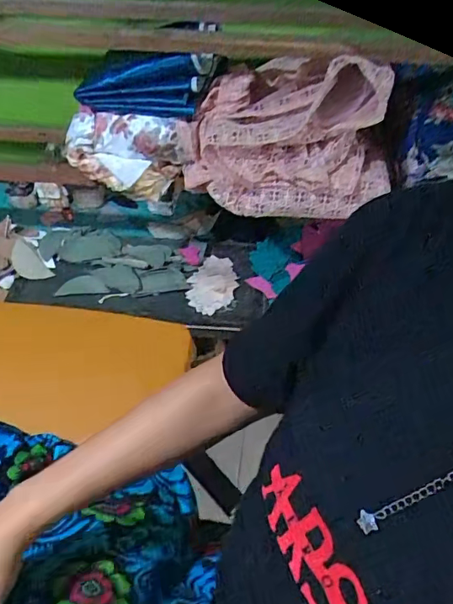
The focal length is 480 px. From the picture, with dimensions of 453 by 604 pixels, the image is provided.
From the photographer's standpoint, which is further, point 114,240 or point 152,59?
point 114,240

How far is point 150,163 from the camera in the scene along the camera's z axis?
805 millimetres

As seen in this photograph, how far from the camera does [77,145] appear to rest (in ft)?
2.547

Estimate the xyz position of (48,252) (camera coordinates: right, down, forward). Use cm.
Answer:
(-38.6, -10.7, 105.2)

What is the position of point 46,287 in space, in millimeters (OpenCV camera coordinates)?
(-371, -30, 1002)

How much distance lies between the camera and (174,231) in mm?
1120

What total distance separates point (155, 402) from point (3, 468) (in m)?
0.296

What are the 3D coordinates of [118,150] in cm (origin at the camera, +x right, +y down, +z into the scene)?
(-17.7, -24.8, 79.1)

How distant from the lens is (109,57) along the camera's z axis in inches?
27.22

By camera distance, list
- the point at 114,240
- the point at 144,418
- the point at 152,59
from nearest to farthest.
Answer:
the point at 144,418
the point at 152,59
the point at 114,240

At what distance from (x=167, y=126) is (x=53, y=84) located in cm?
45.9

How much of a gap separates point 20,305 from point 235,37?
56.5 cm

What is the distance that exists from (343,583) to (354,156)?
663 millimetres

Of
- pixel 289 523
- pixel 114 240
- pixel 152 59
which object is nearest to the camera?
pixel 289 523

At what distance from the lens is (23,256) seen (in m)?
1.032

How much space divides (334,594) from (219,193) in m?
0.634

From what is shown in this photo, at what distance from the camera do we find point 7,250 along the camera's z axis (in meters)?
1.069

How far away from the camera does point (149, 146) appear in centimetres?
78.6

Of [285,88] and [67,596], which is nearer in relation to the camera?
[67,596]

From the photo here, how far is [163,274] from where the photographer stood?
1.002 meters

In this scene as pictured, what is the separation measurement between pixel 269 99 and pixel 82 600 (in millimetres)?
682

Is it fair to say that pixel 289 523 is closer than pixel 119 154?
Yes

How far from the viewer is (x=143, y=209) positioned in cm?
114.3
